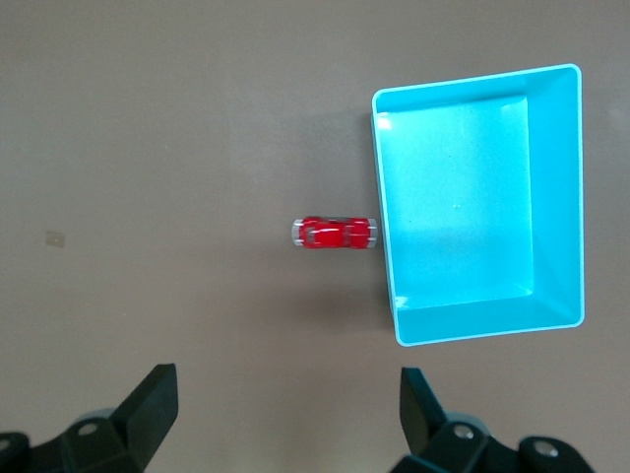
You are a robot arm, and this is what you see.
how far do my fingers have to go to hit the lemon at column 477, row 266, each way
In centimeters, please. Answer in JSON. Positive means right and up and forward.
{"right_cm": null, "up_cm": null, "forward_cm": null}

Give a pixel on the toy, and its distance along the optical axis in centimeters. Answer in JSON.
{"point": [334, 234], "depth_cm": 53.1}

